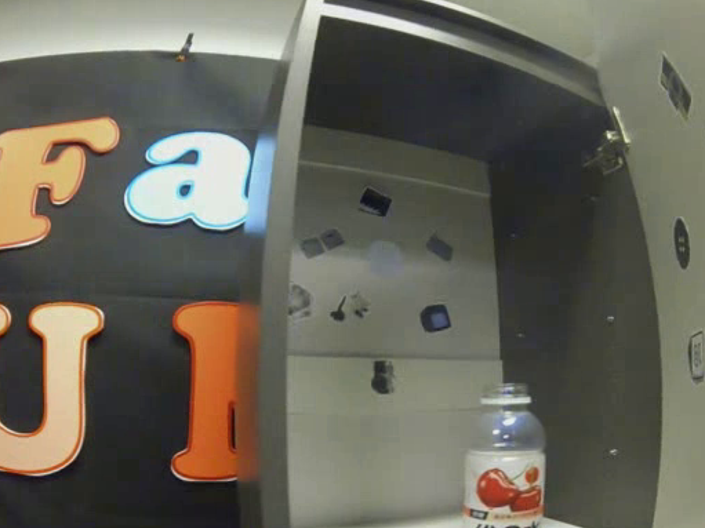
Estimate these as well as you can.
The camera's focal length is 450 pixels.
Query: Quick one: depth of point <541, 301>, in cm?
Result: Roughly 55.9 centimeters from the viewpoint.
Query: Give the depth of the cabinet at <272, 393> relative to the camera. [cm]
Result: The cabinet at <272, 393> sits about 21.7 centimeters away.
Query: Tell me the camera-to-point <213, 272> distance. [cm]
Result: I'd estimate 69.6 centimeters.
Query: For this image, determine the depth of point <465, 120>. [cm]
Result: I'd estimate 60.0 centimeters.
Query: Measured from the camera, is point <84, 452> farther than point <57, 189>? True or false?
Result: False
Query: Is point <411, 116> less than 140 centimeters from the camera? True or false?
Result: True
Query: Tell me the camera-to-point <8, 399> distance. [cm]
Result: Approximately 50.8 centimeters.
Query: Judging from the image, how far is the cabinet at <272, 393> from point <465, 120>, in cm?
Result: Roughly 53.6 centimeters in a straight line.
